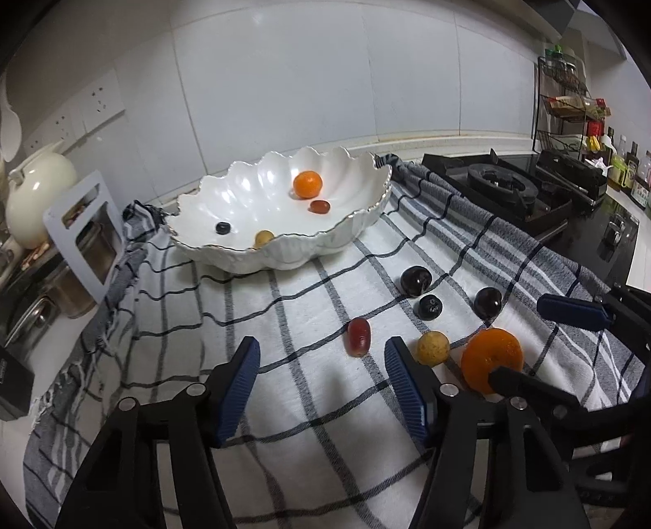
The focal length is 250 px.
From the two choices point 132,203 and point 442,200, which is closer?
point 442,200

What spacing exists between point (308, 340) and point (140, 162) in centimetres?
41.0

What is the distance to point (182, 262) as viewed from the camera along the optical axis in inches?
12.17

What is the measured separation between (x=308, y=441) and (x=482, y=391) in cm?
12.1

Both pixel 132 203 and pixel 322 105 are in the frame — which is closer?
pixel 132 203

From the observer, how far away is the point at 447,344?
0.521ft

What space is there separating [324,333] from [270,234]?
0.446ft

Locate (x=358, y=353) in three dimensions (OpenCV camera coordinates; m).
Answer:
(0.025, 0.065, 0.178)

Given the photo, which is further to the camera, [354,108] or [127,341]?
[354,108]

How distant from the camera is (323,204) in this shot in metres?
0.328

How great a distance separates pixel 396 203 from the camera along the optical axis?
33.9 centimetres

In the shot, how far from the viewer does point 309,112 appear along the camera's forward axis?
0.394 metres

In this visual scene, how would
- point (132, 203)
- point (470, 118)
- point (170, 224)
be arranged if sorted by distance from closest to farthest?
point (170, 224), point (132, 203), point (470, 118)

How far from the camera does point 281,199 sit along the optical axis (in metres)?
0.385

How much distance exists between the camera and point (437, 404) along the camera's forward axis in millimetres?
67

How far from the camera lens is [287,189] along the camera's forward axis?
39.7 centimetres

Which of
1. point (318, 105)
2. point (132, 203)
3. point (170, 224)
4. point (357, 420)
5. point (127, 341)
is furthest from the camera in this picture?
point (318, 105)

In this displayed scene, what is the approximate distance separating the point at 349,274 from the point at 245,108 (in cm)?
33.1

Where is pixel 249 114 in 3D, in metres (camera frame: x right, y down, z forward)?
(-0.127, -0.255, 0.361)

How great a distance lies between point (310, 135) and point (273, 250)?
318 millimetres

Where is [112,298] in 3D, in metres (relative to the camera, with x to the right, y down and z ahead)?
(-0.274, 0.040, 0.238)

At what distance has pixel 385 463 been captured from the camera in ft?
0.387

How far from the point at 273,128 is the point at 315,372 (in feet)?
1.290
